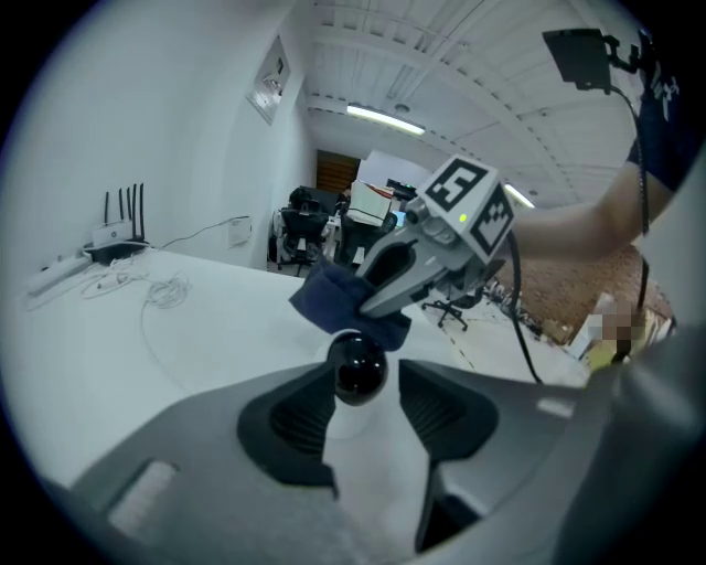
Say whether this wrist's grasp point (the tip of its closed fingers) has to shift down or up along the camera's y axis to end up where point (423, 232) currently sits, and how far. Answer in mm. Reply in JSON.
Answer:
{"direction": "up", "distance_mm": 106}

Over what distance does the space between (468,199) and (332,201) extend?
255.3cm

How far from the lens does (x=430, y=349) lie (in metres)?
0.306

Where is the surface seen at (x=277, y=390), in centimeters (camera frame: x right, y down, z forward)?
(-3.5, 4.7, 5.9)

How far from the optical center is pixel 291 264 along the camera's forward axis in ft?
6.935

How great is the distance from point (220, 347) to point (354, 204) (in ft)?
4.139

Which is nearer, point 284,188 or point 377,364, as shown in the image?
point 377,364

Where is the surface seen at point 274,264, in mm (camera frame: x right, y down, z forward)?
(-1239, -234, 2216)

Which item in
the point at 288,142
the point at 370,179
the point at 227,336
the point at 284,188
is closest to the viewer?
the point at 227,336

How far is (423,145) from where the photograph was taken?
2.656m

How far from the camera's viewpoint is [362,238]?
57.78 inches

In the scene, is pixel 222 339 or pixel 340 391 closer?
pixel 340 391

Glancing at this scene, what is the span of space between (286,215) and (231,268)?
1.390 m

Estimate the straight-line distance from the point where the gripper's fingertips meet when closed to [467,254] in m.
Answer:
0.119

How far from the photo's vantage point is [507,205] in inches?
4.38

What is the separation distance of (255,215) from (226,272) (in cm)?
117.5

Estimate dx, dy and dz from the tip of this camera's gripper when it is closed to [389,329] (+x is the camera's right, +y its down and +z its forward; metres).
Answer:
(0.025, 0.002, 0.074)

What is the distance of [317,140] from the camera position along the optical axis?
3147mm

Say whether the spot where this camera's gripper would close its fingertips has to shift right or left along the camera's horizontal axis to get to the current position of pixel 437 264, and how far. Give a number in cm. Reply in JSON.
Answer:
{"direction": "right", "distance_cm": 6.5}

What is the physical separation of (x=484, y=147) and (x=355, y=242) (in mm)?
3148

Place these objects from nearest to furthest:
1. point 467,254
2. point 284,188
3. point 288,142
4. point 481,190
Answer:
1. point 481,190
2. point 467,254
3. point 288,142
4. point 284,188

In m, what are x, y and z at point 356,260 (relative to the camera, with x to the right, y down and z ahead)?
(-0.037, -0.181, 1.517)

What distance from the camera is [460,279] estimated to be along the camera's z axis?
0.515ft

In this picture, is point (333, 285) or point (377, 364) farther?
point (333, 285)

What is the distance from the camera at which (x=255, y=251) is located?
1.404m

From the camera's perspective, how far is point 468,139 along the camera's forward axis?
6.976ft

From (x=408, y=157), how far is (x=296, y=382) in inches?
160.33
